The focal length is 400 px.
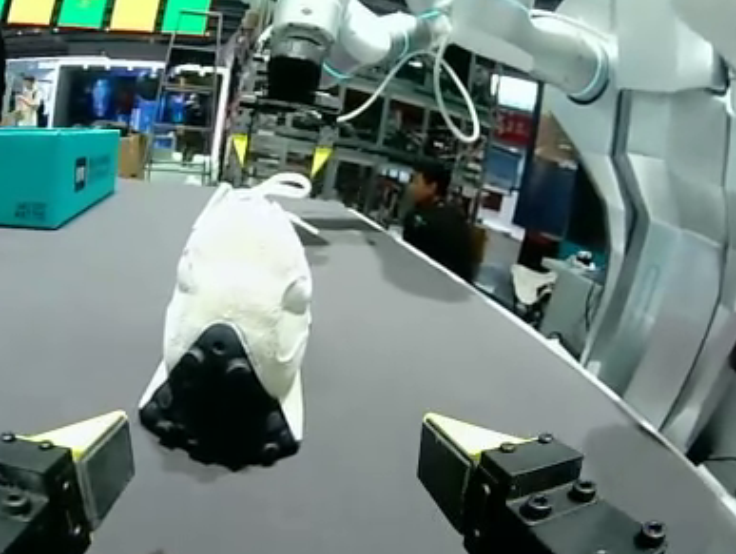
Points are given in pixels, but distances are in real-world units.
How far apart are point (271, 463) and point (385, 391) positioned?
0.117 meters

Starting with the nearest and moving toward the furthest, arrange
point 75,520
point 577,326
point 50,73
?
1. point 75,520
2. point 577,326
3. point 50,73

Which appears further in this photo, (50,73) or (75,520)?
(50,73)

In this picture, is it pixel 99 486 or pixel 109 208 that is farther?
pixel 109 208

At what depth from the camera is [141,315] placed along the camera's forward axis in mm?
298

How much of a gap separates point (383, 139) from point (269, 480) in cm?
272.3

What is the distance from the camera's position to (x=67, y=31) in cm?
346.1

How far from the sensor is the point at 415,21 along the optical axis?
74.4 cm

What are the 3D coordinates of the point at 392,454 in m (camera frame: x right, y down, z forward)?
(0.018, 0.103, 0.222)

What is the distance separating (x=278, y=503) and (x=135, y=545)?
0.232 feet

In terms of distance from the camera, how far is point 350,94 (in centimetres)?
247.6

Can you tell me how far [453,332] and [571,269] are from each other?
103.3 cm

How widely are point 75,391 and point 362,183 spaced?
112.73 inches

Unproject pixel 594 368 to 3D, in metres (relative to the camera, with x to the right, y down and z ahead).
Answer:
(0.448, 0.172, 0.683)

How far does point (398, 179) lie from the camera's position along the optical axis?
2.973m

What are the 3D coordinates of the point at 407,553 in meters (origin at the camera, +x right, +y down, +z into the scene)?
(0.024, 0.126, 0.154)

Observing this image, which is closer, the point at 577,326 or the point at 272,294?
the point at 272,294

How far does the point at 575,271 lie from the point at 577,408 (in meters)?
1.043

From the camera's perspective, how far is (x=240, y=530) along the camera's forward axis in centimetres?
14.5

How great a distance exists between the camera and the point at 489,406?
0.298m

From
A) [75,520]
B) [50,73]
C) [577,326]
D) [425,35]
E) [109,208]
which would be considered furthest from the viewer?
[50,73]

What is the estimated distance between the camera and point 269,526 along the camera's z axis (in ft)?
0.498

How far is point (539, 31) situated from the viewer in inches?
19.82
